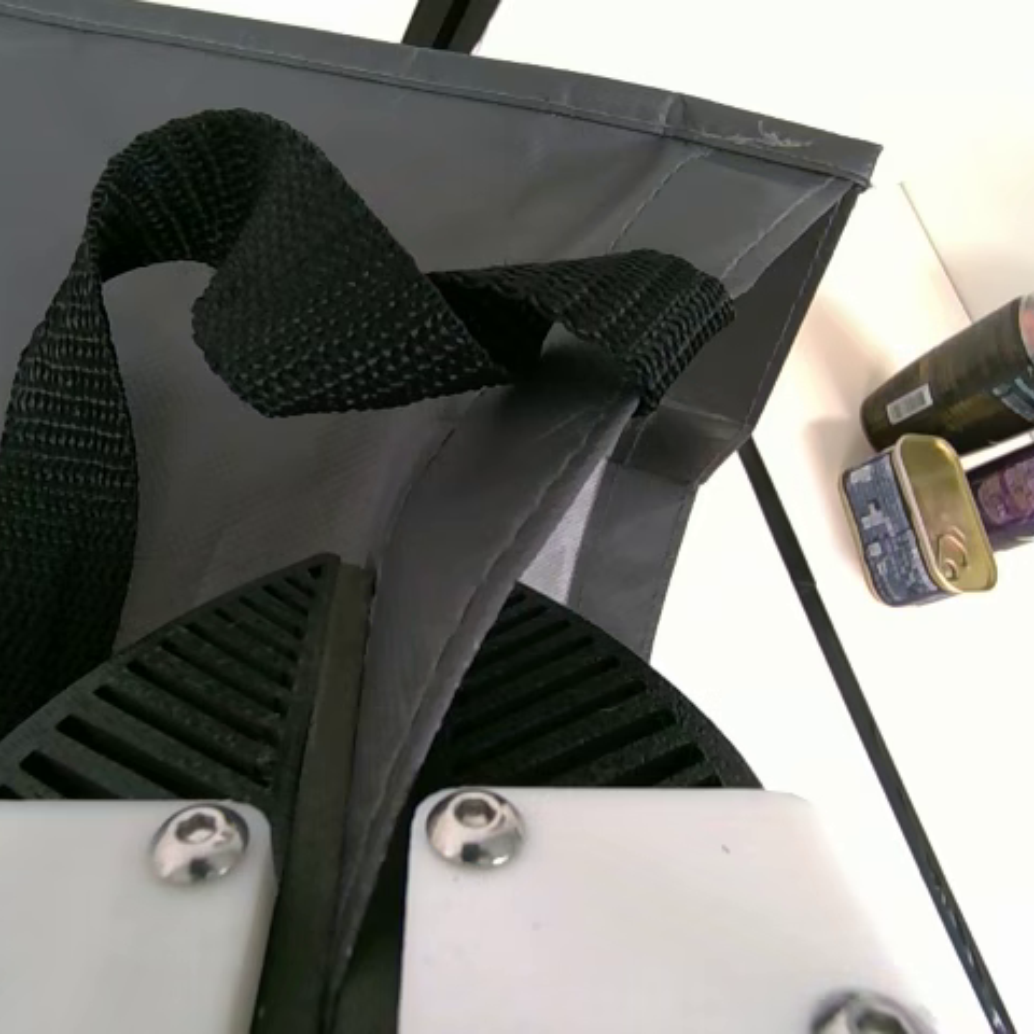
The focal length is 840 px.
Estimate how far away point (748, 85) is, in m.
0.51
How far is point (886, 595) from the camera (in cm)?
51.0
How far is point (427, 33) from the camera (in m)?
0.39
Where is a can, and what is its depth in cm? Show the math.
Pixel: (912, 511)
Edge pixels: (894, 447), (939, 598)
Apparent span = √((939 - 894)² + (598 - 447)²) = 158 px
Real span ≈ 9.3 cm
Depth = focal length · real span / apparent span = 840 · 9.3 / 158 = 49.4 cm
